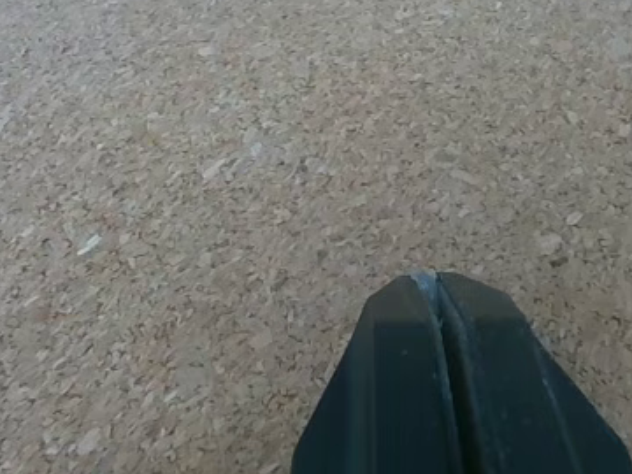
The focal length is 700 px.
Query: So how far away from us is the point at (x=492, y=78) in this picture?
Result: 0.133 m
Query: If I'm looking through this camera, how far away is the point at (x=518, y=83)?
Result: 0.132 m
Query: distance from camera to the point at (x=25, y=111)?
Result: 0.146 m
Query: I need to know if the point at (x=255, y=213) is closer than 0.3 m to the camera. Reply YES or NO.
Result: YES
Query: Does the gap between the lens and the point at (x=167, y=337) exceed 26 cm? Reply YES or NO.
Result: NO
